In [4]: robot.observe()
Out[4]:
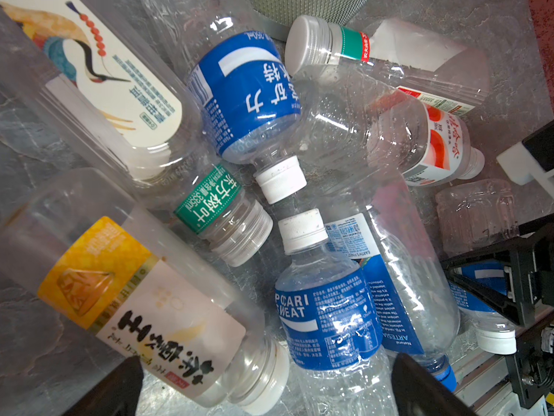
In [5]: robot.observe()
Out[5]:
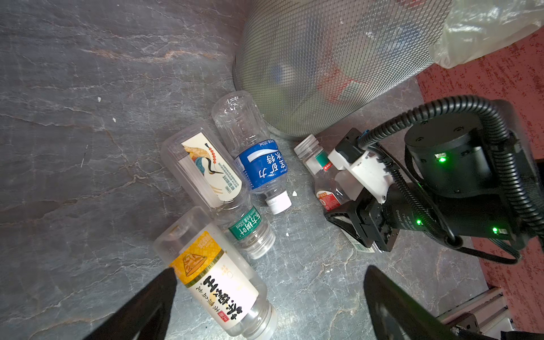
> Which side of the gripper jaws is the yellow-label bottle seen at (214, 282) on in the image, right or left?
left
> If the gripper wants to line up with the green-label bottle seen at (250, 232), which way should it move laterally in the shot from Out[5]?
left
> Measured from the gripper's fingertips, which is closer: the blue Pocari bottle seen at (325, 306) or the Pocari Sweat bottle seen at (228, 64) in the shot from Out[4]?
the blue Pocari bottle
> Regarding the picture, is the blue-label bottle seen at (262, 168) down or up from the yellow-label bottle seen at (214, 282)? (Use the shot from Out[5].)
up
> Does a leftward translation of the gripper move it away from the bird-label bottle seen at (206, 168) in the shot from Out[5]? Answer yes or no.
no
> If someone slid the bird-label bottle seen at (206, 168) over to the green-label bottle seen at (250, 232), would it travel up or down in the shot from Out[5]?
down
